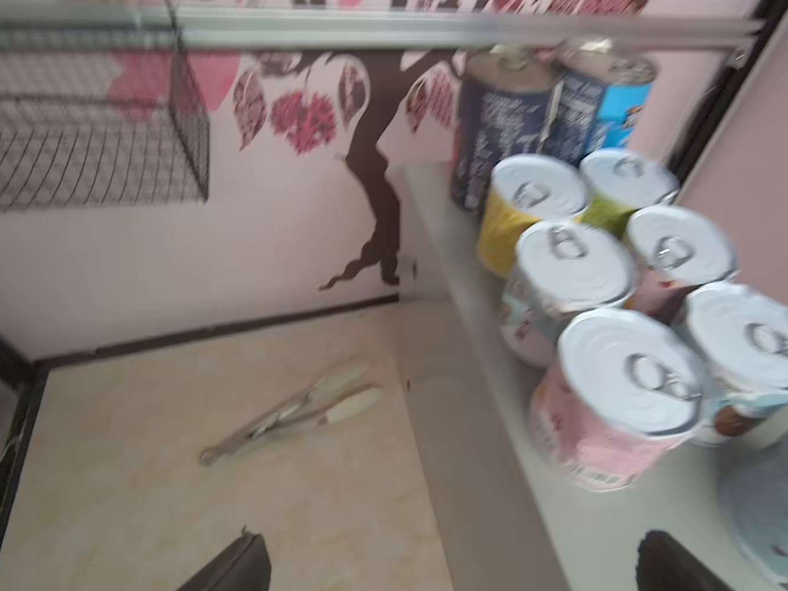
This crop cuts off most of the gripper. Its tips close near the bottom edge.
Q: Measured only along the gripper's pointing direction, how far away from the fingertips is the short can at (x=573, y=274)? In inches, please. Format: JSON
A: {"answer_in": 6.5}
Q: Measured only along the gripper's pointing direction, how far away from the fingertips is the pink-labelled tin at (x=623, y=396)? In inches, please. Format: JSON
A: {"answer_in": 3.7}
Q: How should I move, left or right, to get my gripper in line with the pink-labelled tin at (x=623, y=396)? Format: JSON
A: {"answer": "right"}
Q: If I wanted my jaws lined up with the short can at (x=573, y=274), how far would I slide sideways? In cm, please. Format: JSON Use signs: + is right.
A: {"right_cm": 7.8}
